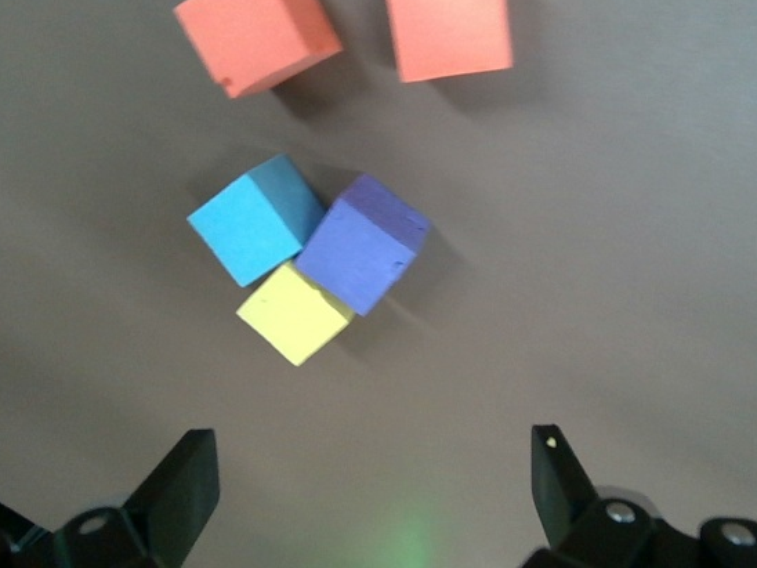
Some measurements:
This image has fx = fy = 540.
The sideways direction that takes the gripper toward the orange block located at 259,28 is left.
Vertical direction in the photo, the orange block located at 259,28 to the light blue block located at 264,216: down.
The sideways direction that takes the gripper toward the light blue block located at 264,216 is left.
